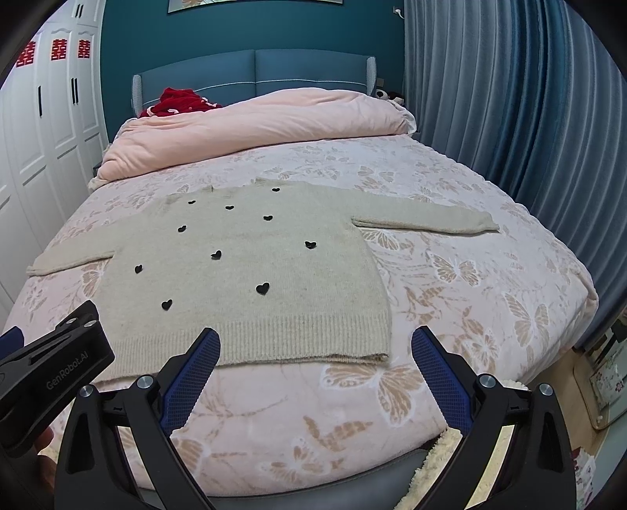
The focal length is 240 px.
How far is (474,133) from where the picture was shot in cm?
123.3

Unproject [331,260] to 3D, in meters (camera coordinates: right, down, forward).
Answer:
(0.027, -0.005, 0.393)

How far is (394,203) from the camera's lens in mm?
579

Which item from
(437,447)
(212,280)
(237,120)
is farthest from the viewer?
(237,120)

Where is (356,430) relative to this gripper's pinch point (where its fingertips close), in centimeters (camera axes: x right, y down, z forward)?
(4.3, 13.9, 8.0)

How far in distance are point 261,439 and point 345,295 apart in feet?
0.725

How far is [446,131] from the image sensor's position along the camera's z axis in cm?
146.5

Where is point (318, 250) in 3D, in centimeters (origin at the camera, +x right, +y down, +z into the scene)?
(0.7, -2.1, 41.2)

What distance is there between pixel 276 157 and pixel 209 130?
33.9cm

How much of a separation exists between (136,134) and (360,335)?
1.267m

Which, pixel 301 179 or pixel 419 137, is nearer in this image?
pixel 301 179

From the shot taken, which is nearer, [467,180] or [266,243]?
[266,243]

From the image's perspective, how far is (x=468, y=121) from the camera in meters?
1.226

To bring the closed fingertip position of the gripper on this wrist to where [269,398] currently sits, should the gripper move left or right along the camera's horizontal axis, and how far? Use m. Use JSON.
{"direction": "left", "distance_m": 0.051}

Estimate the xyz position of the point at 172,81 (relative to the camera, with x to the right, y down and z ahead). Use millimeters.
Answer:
(-1058, -1350, 1183)

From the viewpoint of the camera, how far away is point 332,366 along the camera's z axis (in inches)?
10.45

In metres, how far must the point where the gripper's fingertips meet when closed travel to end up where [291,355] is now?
0.159

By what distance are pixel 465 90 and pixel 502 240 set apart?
145.1 centimetres

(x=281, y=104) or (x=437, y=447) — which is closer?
(x=437, y=447)

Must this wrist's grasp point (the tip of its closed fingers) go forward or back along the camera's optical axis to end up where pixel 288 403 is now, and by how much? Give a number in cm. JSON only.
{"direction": "forward", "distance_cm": 10.0}

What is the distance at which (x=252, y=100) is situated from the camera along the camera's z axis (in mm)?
1151

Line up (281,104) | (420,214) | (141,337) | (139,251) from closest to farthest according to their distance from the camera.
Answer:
(141,337) → (139,251) → (420,214) → (281,104)

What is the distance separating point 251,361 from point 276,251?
0.200 metres

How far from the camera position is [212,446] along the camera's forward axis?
0.184 metres

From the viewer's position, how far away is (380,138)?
1.210 meters

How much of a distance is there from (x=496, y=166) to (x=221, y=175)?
1531 mm

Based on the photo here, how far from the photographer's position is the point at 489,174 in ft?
3.899
